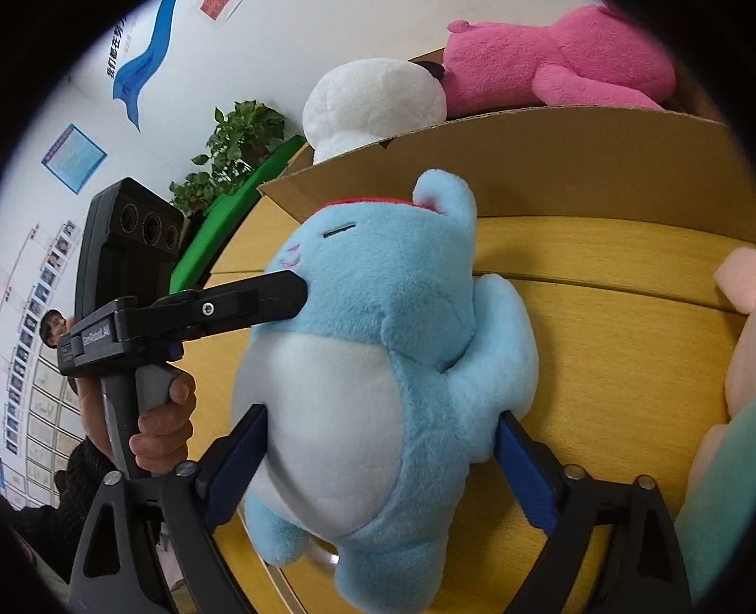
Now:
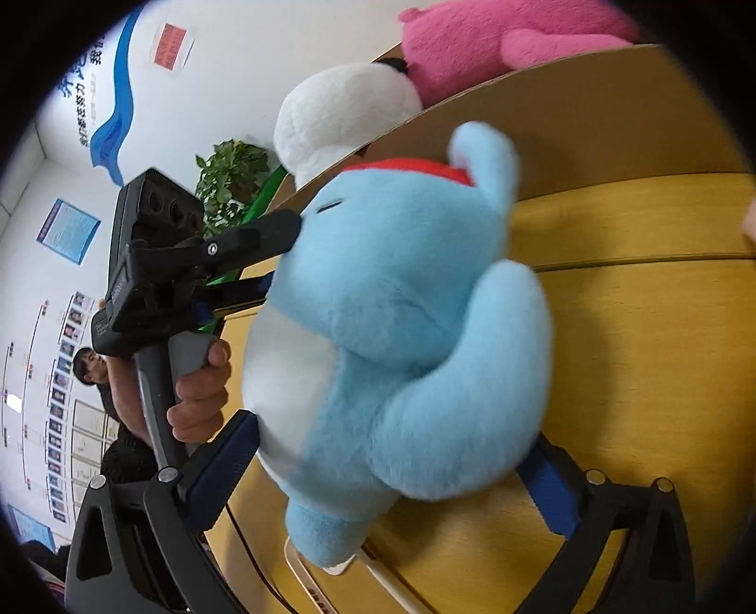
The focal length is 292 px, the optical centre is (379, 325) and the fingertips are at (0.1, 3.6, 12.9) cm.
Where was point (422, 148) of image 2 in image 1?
[440, 154]
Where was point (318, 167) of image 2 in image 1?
[339, 147]
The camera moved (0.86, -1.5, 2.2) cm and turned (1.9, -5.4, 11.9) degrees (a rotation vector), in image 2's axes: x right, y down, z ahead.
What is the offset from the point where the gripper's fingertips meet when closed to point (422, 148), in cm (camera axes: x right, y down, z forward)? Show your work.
Match in image 1: (440, 154)
Lens distortion: too large to triangulate
Estimated depth ≈ 14.5 cm
Right of the camera ≈ 2.5 cm
Down from the camera ≈ -10.3 cm
Offset = (right, down, depth) - fingertips = (2.5, -10.3, 14.5) - (0.1, 3.6, 12.9) = (2.4, -13.9, 1.6) cm
Between the fingers? no
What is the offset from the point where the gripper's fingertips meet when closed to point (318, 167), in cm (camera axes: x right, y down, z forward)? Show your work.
Match in image 1: (339, 147)
Lens distortion: too large to triangulate
Estimated depth ≈ 23.7 cm
Right of the camera ≈ -5.6 cm
Down from the camera ≈ -14.7 cm
Offset = (right, down, depth) - fingertips = (-5.6, -14.7, 23.7) - (0.1, 3.6, 12.9) = (-5.7, -18.3, 10.8) cm
Between the fingers? no
